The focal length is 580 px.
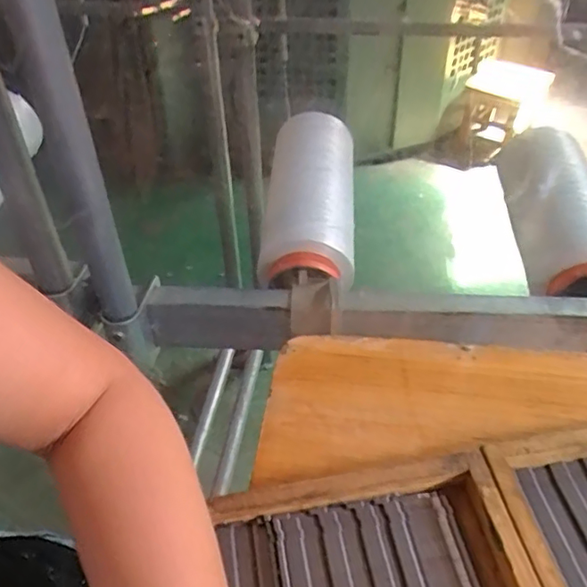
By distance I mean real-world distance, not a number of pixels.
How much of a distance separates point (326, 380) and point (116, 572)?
22.8 cm

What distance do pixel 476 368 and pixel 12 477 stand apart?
2.122 ft

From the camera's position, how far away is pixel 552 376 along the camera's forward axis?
44.2 cm

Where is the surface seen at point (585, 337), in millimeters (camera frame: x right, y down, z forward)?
(270, 41, 532)

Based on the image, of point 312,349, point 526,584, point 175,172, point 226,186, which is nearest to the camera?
point 526,584

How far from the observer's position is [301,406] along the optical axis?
1.426ft

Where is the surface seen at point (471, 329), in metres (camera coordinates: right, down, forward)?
(0.169, 0.034, 0.545)

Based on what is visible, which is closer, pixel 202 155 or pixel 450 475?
pixel 450 475

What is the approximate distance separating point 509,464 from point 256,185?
3.117 ft

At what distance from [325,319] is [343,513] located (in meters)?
0.240

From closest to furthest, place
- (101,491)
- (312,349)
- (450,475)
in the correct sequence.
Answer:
(101,491)
(450,475)
(312,349)

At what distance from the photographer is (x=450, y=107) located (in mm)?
2011

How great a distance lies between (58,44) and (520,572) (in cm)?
44.3

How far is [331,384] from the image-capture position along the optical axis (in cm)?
45.0

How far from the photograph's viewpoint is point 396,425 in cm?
42.0

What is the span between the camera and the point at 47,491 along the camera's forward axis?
0.784m

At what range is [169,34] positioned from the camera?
1.250 metres

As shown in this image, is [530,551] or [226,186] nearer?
[530,551]

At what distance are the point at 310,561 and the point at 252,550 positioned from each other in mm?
37

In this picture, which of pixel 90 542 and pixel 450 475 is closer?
pixel 90 542

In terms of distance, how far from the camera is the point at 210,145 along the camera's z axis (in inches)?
50.32

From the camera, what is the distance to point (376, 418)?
42.6cm

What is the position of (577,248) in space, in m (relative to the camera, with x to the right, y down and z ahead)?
(0.337, -0.053, 0.683)
